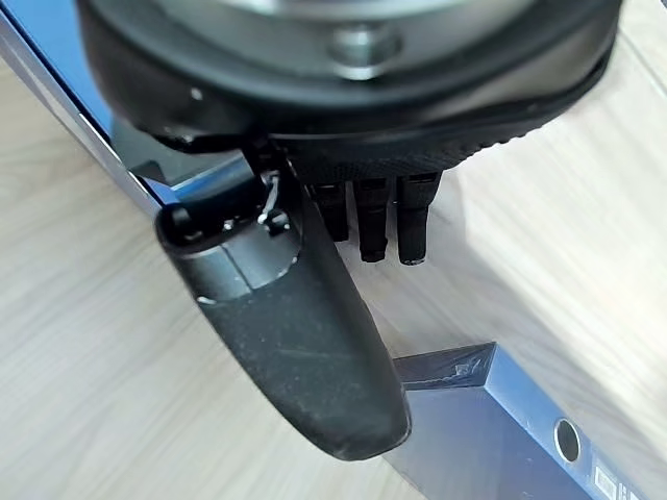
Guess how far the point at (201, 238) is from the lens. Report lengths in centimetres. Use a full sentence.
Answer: The point at (201, 238) has a depth from the camera of 5.2 centimetres.
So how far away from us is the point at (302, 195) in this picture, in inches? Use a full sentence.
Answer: The estimated depth of the point at (302, 195) from the camera is 2.4 inches.
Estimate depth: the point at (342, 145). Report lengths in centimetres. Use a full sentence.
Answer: The z-distance from the camera to the point at (342, 145) is 5.8 centimetres.
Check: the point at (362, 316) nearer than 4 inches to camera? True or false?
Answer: true
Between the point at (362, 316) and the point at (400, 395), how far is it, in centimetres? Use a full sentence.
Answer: From the point at (400, 395) to the point at (362, 316) it is 2.6 centimetres.
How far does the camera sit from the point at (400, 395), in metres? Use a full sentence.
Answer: Measured from the camera, the point at (400, 395) is 0.079 metres away.
